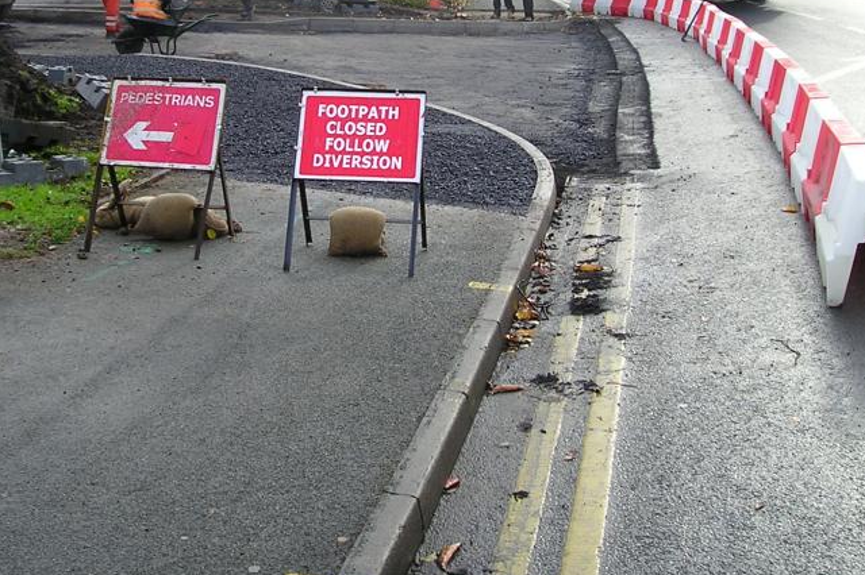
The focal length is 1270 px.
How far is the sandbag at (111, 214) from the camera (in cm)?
836.7
